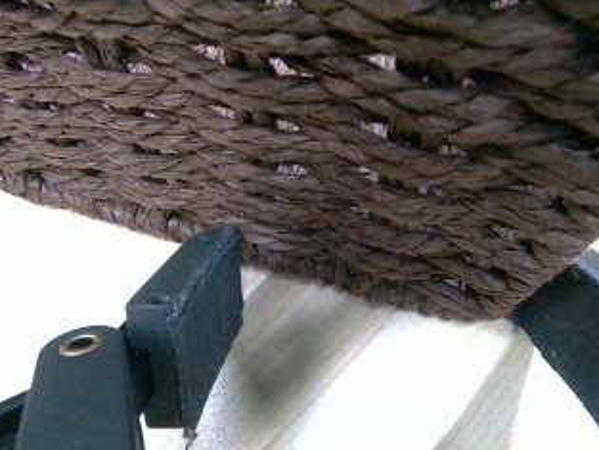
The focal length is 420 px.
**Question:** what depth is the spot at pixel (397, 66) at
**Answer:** 2.6in.

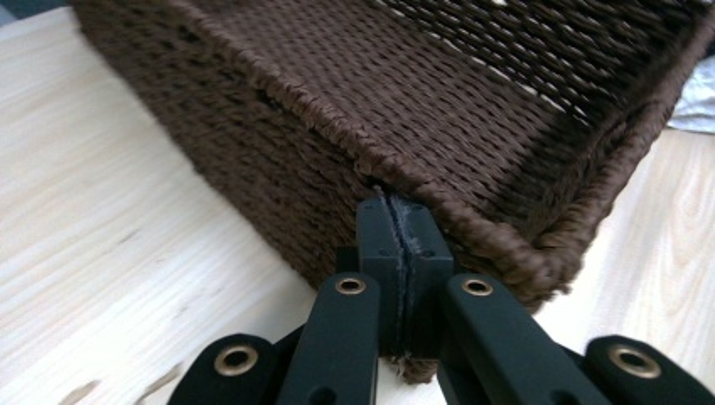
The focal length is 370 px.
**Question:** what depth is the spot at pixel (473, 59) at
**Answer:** 13.2in.

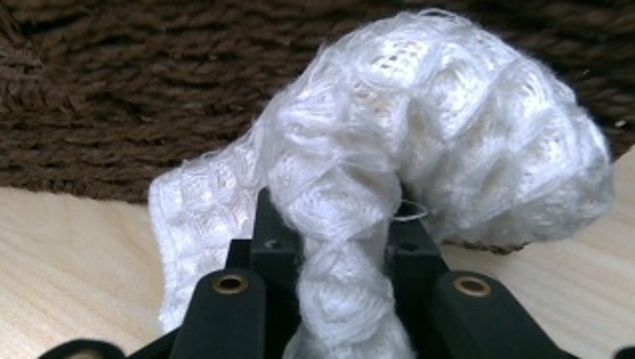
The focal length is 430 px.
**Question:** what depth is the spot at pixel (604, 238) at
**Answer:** 6.9in.

